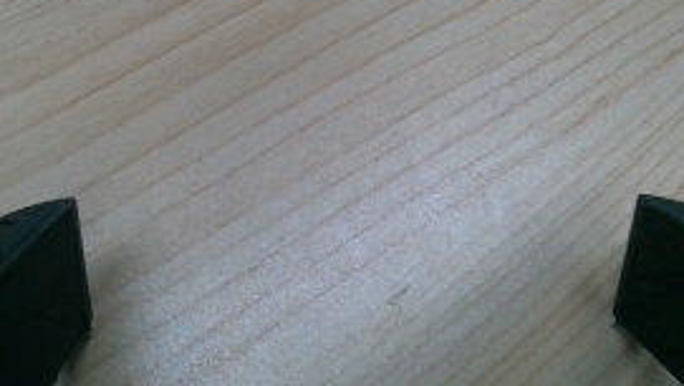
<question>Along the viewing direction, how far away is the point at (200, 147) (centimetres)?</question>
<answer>Looks like 15 centimetres.</answer>
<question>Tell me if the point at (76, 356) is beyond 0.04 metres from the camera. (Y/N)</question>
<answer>Y</answer>
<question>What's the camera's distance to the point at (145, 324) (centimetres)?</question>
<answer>I'd say 11 centimetres.</answer>
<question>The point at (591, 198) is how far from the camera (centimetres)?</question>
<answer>Close to 15 centimetres.</answer>
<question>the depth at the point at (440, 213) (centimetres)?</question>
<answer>14 centimetres.</answer>
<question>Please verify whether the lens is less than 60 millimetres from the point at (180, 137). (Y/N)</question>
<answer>N</answer>
